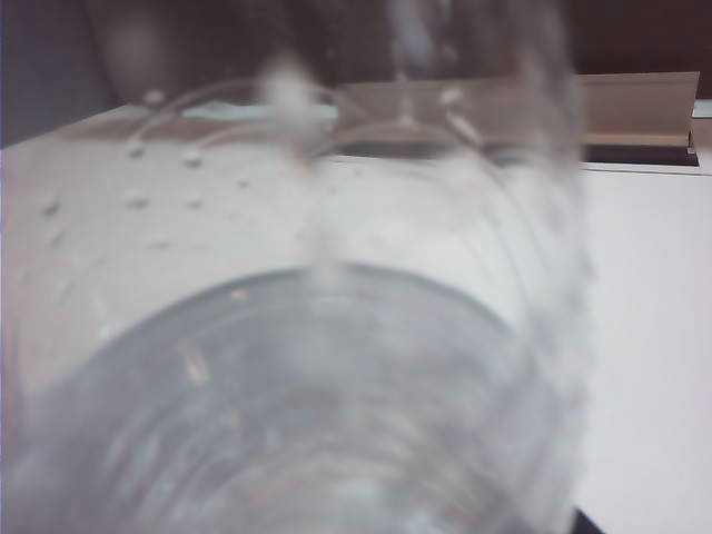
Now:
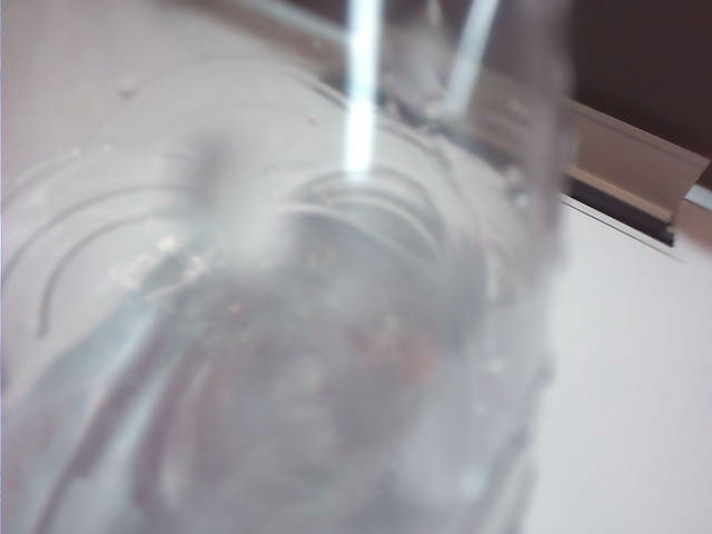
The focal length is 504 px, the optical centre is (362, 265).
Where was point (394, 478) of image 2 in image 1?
[475, 471]
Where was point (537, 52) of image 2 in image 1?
[495, 49]
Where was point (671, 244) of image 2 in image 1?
[696, 163]
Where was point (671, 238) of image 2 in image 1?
[695, 158]
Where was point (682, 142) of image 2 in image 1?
[669, 68]
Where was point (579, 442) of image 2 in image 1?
[659, 379]
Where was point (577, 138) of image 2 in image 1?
[567, 107]
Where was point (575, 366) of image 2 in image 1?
[633, 310]
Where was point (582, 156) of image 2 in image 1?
[579, 120]
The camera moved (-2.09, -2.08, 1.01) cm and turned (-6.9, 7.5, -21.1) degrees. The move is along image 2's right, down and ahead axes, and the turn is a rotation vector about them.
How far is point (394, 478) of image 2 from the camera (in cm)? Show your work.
Match in image 1: (475, 471)
Lens distortion: small
Corrected for the turn = (475, 471) rotated by (6.9, -7.5, 21.1) degrees = (339, 416)
Disparity in y = 416 - 478 = -62 px
Pixels from centre = 416 - 265 = 151 px
Depth = (focal length * move down - pixels from centre * move ahead) / disparity = (504 * (-2.08) - 151 * 1.01) / (-62) = (-1048.32 - 152.51) / (-62) = -1200.83 / (-62) = 19.4 cm
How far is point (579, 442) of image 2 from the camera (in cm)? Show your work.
Match in image 1: (659, 379)
Lens distortion: small
Corrected for the turn = (659, 379) rotated by (6.9, -7.5, 21.1) degrees = (526, 392)
Disparity in x = 526 - 579 = -53 px
Pixels from centre = 526 - 362 = 164 px
Depth = (focal length * move right - pixels from centre * move ahead) / disparity = (504 * (-2.09) - 164 * 1.01) / (-53) = (-1053.36 - 165.64) / (-53) = -1219 / (-53) = 23.0 cm
